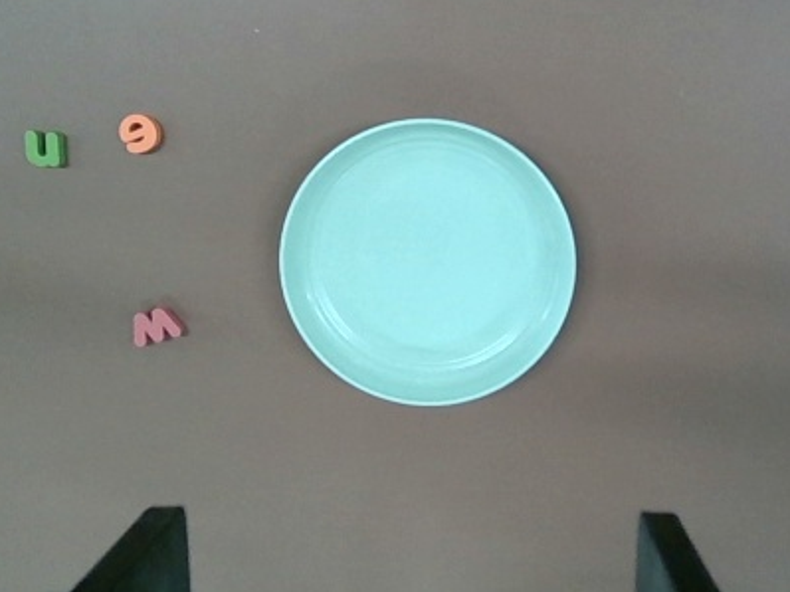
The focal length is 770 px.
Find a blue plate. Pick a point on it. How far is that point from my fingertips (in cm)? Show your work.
Where the fingertips would meet: at (419, 529), depth ≈ 16.4 cm
Blue plate: at (428, 242), depth ≈ 53.0 cm
Forward = object depth − fingertip depth = 53.0 − 16.4 = 36.6 cm
Right of the fingertips ≈ -1.8 cm
Down from the fingertips ≈ -6.5 cm
Straight-line distance = √(forward² + right² + down²) = √(36.6² + (-1.8)² + (-6.5)²) = 37.2 cm
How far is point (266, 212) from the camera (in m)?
0.535
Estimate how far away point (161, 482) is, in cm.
58.7
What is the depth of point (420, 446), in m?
0.573
